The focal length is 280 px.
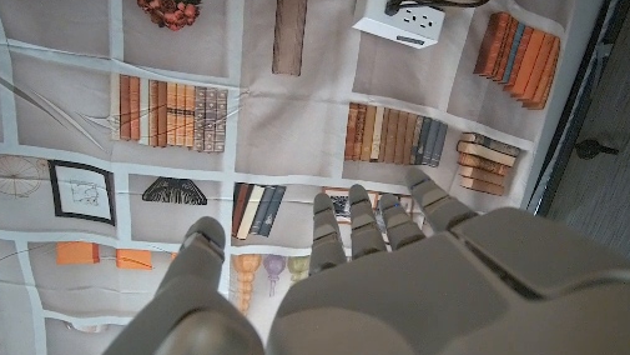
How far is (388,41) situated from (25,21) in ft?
1.963

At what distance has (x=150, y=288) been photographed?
57.5cm

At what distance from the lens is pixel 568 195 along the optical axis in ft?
4.334

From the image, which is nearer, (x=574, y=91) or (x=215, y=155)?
(x=215, y=155)

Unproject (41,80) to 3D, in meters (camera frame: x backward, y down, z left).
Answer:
(-0.472, -0.145, 0.448)

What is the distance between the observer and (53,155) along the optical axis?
0.498 meters

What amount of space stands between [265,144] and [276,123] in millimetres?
43

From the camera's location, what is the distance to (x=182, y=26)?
0.479 metres

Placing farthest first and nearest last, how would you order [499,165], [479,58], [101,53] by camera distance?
[499,165] > [479,58] > [101,53]

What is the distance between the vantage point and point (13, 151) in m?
0.487

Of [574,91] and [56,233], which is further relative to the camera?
[574,91]

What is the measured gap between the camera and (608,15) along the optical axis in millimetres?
1249

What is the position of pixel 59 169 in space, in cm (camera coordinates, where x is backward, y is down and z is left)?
(-50.4, -1.2, 45.1)

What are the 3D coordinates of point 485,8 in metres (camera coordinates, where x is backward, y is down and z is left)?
(-0.500, -0.280, -0.309)

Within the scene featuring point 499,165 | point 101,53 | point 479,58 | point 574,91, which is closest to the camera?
point 101,53

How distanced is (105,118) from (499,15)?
717 mm

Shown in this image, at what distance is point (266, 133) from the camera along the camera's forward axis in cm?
53.2

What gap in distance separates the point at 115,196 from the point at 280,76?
36.6 centimetres

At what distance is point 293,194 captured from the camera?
22.11 inches

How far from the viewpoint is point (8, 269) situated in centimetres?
52.7

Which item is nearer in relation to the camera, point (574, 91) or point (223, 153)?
point (223, 153)

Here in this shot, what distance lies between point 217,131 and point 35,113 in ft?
0.958

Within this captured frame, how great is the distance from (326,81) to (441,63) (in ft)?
0.739
